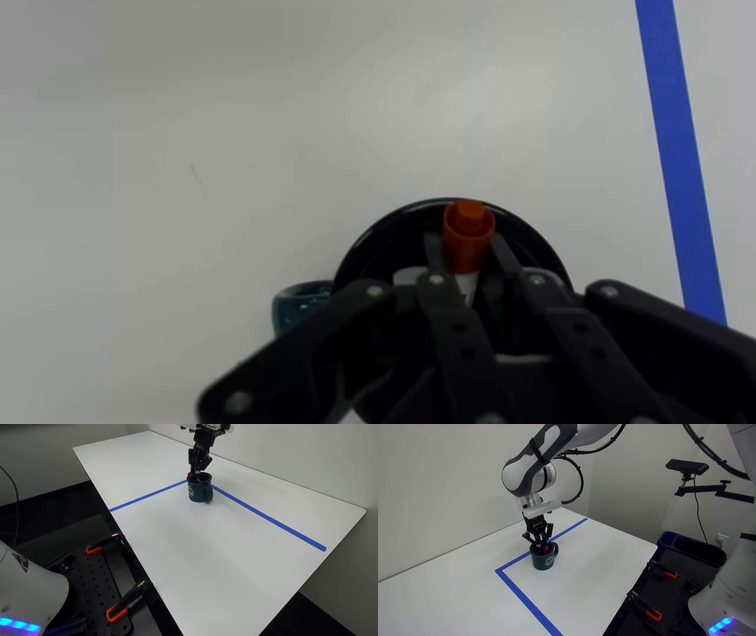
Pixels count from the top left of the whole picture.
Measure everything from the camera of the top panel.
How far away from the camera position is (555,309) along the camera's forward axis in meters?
0.106

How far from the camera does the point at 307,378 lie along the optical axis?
0.089 m

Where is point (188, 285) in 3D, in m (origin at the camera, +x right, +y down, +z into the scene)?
(-0.120, 0.045, 0.273)

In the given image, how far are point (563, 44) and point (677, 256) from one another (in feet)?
0.499

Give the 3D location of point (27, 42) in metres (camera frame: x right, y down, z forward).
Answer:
(-0.228, -0.110, 0.280)

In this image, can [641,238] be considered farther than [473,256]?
Yes

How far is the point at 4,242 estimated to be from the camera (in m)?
0.276

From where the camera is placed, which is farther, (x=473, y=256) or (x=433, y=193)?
(x=433, y=193)

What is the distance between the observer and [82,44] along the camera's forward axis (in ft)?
0.916

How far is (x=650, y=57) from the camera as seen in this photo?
0.907 ft

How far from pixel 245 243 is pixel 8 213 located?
0.153 metres

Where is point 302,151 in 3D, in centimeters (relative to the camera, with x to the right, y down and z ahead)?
(-4.9, -4.0, 27.5)

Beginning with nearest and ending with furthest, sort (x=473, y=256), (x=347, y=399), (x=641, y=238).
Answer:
(x=347, y=399)
(x=473, y=256)
(x=641, y=238)

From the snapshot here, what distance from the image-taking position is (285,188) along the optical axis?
275 mm

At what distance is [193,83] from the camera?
0.911 ft

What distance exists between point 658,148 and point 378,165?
17.8 cm

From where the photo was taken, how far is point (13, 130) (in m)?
0.278

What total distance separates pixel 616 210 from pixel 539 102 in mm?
84

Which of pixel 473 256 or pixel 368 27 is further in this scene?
pixel 368 27

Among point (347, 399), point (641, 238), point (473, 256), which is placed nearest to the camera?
point (347, 399)

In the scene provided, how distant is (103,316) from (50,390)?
58 millimetres

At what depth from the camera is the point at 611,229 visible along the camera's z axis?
273mm
